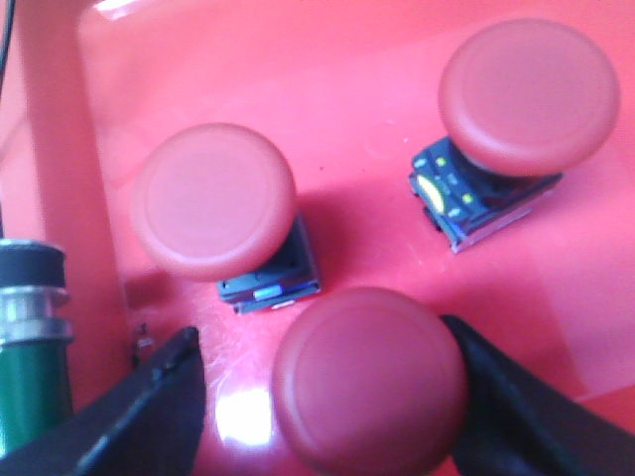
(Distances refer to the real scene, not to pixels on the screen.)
The estimated distance from the spot at pixel column 306, row 259 to the spot at pixel column 34, row 96 is 12.4 centimeters.
The camera is separated from the spot at pixel column 34, row 96 by 18.5 centimeters.
Comparing how far the spot at pixel column 306, row 259 and the spot at pixel column 293, row 48 are from the camera, the nearer is the spot at pixel column 306, row 259.
In camera coordinates, the spot at pixel column 515, row 313 has a depth of 16.9 centimeters.
The photo places the spot at pixel column 402, row 105 at a depth of 19.6 centimeters.
The spot at pixel column 462, row 331 lies at roughly 10.3 centimeters from the camera.
The camera is separated from the spot at pixel column 338, row 317 by 9.5 centimeters.
The actual distance between the spot at pixel column 515, row 313 and the spot at pixel column 462, row 331 is close to 7.6 centimeters.
